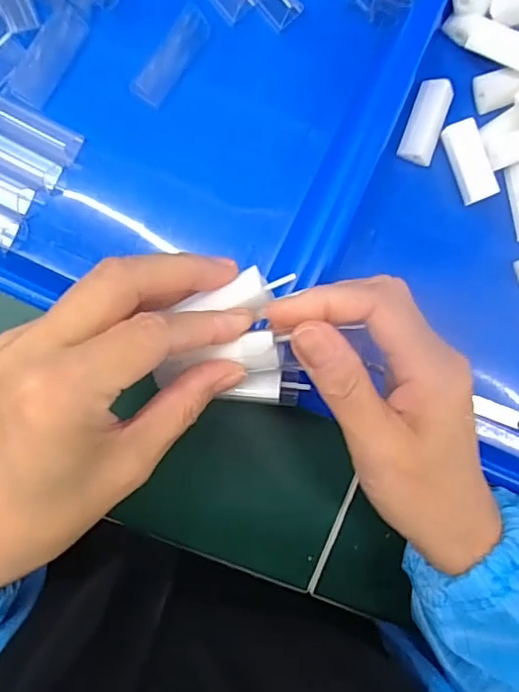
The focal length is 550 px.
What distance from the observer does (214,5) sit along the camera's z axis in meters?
0.31

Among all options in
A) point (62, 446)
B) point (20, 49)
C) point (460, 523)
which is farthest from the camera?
point (20, 49)

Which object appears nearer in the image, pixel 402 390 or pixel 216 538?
pixel 402 390

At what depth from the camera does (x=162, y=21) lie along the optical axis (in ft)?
1.02

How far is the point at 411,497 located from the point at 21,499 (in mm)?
149

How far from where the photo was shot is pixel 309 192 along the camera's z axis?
1.048 feet

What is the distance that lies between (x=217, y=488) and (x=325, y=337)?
0.15 metres

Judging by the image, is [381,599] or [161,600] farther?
[381,599]

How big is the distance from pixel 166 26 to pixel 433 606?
334 mm

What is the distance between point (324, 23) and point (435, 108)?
82 mm

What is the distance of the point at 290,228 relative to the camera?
1.057ft

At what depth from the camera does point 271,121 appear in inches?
12.87

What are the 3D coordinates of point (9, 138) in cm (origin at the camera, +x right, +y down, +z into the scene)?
(-13.6, -11.3, 30.7)

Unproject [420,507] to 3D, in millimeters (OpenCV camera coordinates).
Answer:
(67, 68, 226)

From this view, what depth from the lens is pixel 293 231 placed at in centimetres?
32.0

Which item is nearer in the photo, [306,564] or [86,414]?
[86,414]

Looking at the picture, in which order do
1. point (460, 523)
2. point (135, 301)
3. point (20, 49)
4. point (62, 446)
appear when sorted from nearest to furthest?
point (62, 446), point (135, 301), point (460, 523), point (20, 49)

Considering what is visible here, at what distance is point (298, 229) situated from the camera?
12.49 inches

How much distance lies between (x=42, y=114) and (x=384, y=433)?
0.25 m

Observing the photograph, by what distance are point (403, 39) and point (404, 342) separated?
0.614 ft

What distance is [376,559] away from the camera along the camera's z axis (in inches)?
12.91

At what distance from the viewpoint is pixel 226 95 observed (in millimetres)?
322

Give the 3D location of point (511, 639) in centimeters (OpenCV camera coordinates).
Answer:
(10.9, 12.7, 23.1)
